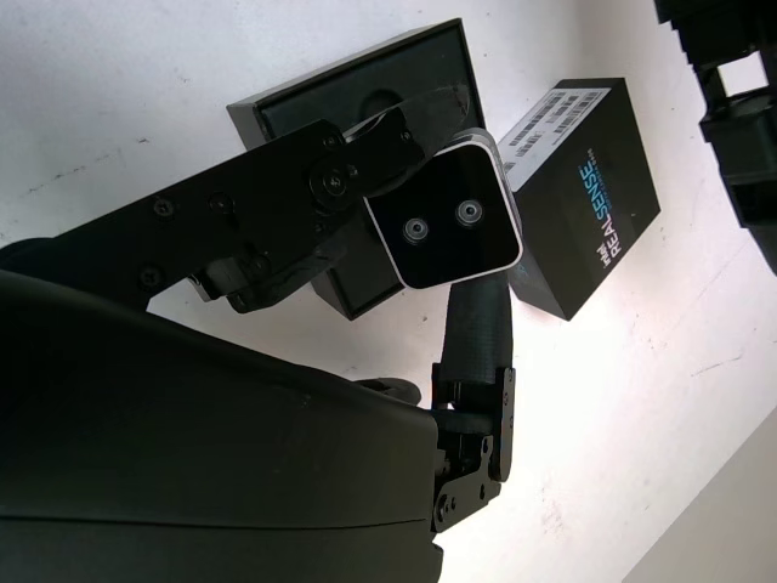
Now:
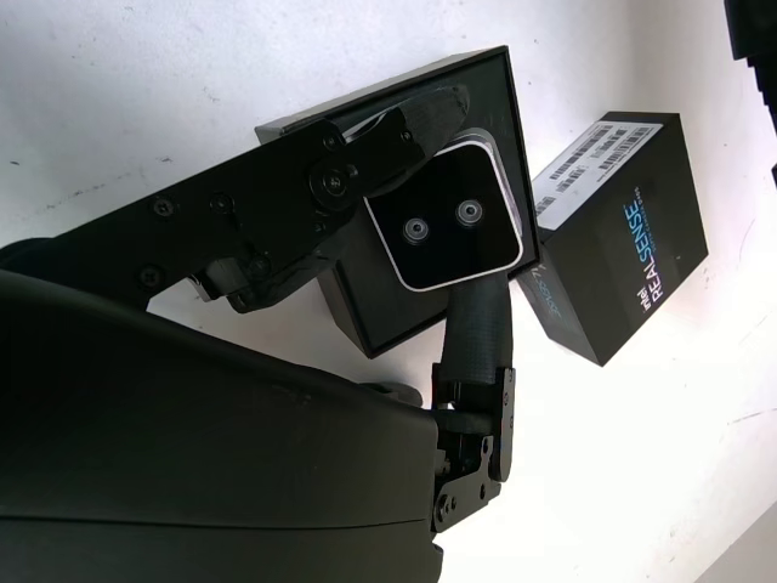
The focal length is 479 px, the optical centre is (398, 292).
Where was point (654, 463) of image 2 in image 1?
[626, 415]
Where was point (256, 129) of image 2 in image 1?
[228, 107]
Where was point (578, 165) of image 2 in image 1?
[535, 131]
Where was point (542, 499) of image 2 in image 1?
[522, 455]
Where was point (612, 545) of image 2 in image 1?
[591, 496]
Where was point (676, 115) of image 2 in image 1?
[622, 80]
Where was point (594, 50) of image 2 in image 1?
[543, 21]
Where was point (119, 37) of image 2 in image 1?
[88, 21]
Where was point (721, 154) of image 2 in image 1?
[669, 118]
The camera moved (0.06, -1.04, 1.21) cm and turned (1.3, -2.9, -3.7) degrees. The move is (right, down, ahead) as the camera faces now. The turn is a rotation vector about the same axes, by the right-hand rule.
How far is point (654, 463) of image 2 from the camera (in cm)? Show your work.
In image 1: (626, 415)
Lens distortion: small
Corrected for the turn = (626, 415) rotated by (-1.3, 2.9, 3.7) degrees = (649, 446)
Parallax in y = 446 - 463 = -17 px
Pixels from centre = 446 - 292 = 154 px
Depth = (focal length * move down - pixels from centre * move ahead) / parallax = (479 * (-1.04) - 154 * 1.21) / (-17) = (-498.16 - 186.34) / (-17) = -684.5 / (-17) = 40.3 cm
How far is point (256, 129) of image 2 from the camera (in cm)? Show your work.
In image 1: (228, 107)
Lens distortion: small
Corrected for the turn = (228, 107) rotated by (-1.3, 2.9, 3.7) degrees = (268, 113)
Parallax in y = 113 - 129 = -16 px
Pixels from centre = 113 - 292 = -179 px
Depth = (focal length * move down - pixels from centre * move ahead) / parallax = (479 * (-1.04) - (-179) * 1.21) / (-16) = (-498.16 - (-216.59)) / (-16) = -281.57 / (-16) = 17.6 cm
